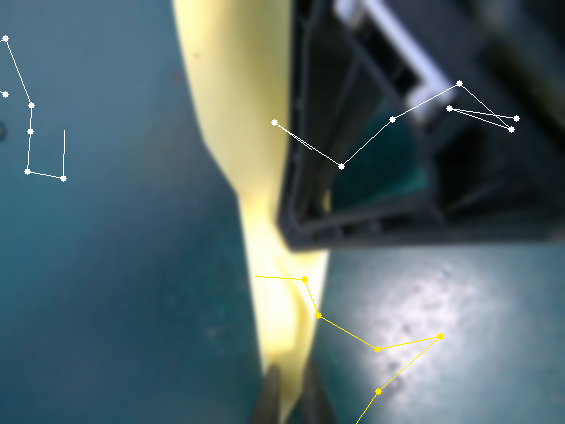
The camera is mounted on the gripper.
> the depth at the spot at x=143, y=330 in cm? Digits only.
11.1
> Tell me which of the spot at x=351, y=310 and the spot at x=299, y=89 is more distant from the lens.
spot at x=351, y=310
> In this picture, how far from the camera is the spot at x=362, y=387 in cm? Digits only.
9.3
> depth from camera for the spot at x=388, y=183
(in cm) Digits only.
9.7
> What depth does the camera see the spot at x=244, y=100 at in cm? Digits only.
10.9
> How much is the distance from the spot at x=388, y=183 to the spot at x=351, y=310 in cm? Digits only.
5.2
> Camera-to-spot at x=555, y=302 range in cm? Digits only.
8.4
